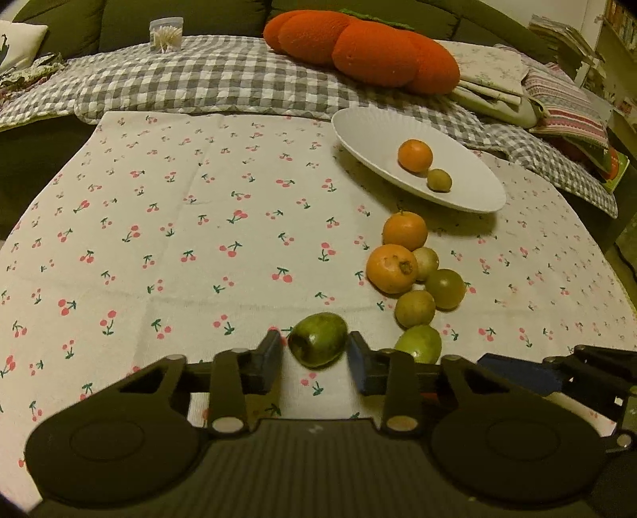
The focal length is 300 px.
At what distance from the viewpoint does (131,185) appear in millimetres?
236

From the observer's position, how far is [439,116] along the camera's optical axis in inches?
16.51

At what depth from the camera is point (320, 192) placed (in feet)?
0.874

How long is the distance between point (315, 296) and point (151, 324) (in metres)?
0.106

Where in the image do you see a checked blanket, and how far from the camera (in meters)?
(223, 80), 0.342 meters

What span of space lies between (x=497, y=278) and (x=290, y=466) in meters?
0.258

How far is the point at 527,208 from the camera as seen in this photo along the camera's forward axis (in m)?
0.362

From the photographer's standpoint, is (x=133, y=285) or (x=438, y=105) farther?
(x=438, y=105)

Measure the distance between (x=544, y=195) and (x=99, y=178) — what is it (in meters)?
0.651

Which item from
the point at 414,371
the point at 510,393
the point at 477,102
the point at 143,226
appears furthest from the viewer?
the point at 477,102

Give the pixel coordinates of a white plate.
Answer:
(374,132)

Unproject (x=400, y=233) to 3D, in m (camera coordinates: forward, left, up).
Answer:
(0.218, -0.065, 0.026)

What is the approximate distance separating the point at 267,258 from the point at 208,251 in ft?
0.141

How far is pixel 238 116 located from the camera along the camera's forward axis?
13.98 inches

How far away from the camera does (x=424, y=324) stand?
173 mm

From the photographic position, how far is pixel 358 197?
267 mm

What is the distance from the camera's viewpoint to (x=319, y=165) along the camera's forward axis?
292mm

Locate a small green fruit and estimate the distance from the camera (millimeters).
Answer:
[439, 180], 297 millimeters

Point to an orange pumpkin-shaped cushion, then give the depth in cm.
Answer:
(358, 52), 33.3 cm

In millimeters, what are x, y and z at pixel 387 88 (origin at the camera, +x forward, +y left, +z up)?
(414, -119, 295)

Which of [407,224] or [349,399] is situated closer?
[349,399]
